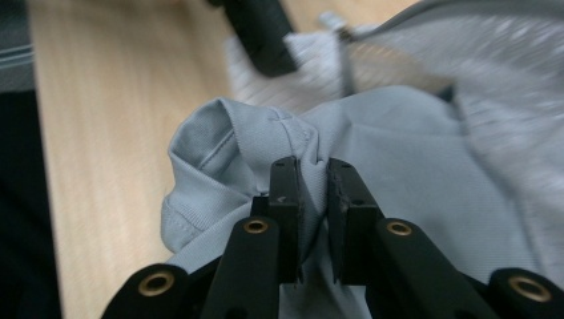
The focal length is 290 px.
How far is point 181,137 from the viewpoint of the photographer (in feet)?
0.40

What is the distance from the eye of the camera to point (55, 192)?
0.497 ft

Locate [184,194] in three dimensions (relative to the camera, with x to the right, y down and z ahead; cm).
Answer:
(-4.0, 1.4, 11.7)

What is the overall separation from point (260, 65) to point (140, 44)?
109 mm

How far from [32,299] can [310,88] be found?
0.24 meters

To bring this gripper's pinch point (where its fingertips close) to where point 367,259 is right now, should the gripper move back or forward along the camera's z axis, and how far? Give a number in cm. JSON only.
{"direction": "back", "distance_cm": 4.1}

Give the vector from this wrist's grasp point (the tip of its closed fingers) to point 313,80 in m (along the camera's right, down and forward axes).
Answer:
(0.007, -0.047, 0.034)

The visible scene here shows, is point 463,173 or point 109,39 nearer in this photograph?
point 463,173

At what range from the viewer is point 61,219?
145 millimetres

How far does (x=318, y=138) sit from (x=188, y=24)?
159mm

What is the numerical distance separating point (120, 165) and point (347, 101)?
127mm

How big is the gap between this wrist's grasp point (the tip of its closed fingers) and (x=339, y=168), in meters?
0.02

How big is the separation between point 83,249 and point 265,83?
0.403ft

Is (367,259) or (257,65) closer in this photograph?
(367,259)

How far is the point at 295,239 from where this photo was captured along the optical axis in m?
0.07

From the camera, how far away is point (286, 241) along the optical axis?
0.07 m

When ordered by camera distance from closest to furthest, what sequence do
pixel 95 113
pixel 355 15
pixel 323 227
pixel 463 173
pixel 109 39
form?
pixel 323 227, pixel 463 173, pixel 95 113, pixel 109 39, pixel 355 15

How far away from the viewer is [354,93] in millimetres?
142

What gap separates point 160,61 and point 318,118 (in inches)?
5.22

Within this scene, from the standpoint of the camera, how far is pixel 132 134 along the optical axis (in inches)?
6.65

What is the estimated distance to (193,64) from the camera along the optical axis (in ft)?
0.64

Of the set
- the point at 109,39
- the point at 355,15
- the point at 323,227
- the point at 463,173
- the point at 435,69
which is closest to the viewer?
the point at 323,227

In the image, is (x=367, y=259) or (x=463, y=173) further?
(x=463, y=173)

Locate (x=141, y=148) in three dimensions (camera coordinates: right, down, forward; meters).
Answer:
(-0.080, -0.006, 0.165)

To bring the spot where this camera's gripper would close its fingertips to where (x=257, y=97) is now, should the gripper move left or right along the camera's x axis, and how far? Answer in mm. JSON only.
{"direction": "left", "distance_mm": 22}

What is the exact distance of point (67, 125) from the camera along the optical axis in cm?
16.9

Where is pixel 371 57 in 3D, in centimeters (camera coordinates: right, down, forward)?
(4.5, -5.0, 14.3)
